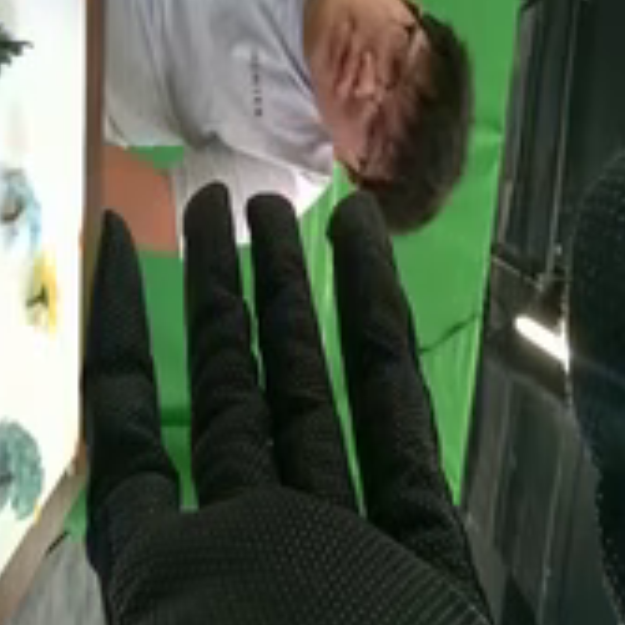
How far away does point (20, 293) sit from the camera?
1.068ft

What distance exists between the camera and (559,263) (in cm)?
229.2

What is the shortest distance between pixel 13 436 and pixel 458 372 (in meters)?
1.399

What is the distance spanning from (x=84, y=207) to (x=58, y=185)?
68 millimetres

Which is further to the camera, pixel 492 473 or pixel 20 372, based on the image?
pixel 492 473

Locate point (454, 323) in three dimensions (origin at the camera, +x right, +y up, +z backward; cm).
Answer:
(47.9, -2.0, -148.3)

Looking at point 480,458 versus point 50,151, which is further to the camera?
point 480,458

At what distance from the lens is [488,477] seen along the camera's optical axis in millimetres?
2653

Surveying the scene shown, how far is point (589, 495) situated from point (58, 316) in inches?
88.98

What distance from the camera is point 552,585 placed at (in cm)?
217.1

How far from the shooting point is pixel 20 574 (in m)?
0.354

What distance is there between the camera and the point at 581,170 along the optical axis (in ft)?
7.239

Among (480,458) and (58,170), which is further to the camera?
(480,458)

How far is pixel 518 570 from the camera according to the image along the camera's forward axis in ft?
7.797

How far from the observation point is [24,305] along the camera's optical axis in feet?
1.092

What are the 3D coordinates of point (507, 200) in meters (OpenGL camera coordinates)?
(1.198, 0.394, -2.710)

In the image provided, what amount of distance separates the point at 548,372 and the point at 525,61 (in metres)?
1.081

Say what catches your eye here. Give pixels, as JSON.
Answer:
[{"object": "lamp", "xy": [540, 334]}]
